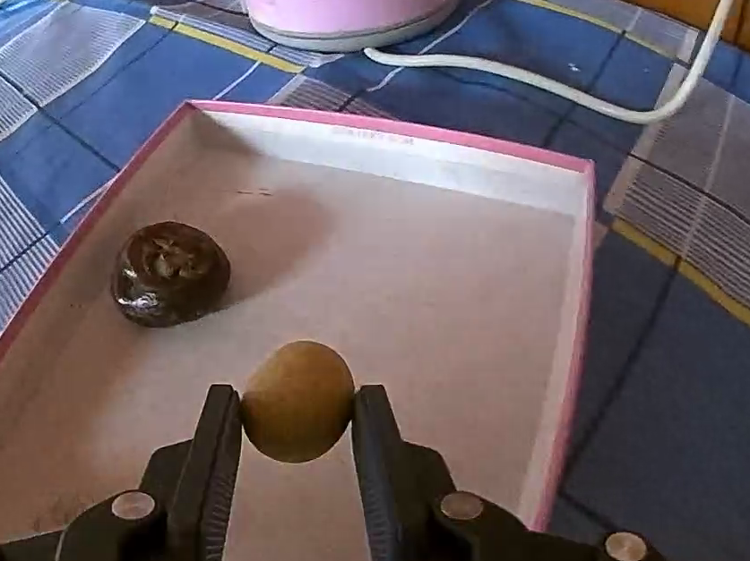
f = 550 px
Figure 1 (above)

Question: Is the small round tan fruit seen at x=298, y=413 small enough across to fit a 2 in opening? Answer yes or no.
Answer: Yes.

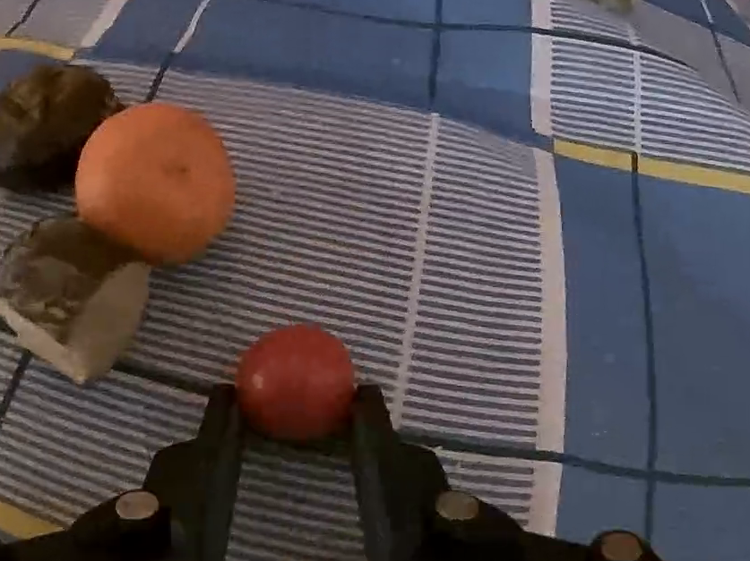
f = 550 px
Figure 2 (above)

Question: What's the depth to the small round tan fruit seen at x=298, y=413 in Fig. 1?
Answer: About 4.5 in.

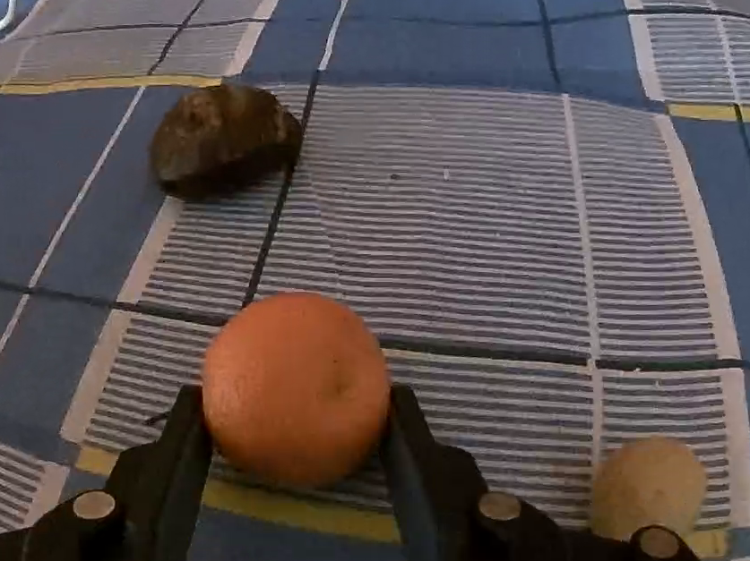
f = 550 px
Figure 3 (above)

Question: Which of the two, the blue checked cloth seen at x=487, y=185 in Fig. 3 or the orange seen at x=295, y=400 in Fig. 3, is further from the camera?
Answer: The blue checked cloth is the more distant one.

